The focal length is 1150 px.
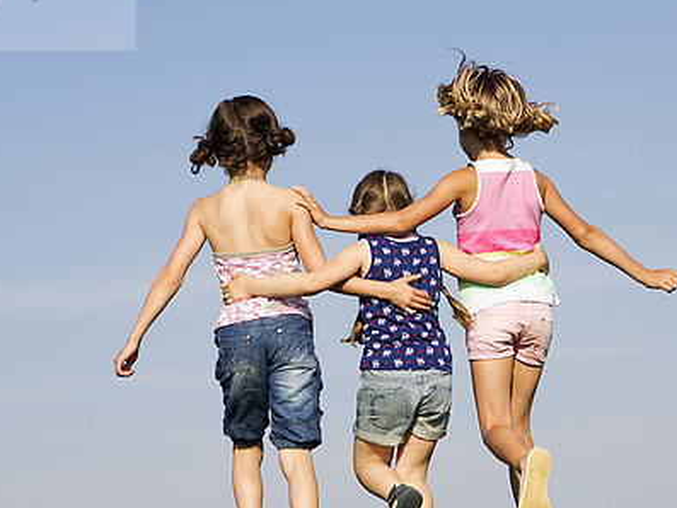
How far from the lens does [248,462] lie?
808 cm

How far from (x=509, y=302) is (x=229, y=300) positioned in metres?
1.93

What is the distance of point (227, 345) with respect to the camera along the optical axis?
7.85 meters

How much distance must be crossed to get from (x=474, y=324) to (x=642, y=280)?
4.89 feet

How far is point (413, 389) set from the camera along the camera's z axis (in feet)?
25.3

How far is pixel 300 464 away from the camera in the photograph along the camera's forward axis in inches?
307

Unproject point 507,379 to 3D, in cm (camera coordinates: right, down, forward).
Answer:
(118, 88, 801)

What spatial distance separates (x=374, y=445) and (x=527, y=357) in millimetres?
1264

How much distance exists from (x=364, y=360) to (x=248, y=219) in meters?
1.27

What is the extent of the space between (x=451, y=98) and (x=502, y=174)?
27.4 inches

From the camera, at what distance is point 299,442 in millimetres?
7761

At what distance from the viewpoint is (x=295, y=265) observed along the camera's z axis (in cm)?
802

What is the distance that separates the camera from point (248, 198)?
26.3ft

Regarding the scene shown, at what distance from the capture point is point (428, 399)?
25.5 feet

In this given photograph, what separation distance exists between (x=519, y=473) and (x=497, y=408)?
54cm

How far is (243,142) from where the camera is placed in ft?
26.7

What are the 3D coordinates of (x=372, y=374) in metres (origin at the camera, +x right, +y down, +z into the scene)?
(0.23, 0.81, 7.77)

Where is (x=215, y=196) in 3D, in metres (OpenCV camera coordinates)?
(-0.87, -0.40, 8.19)
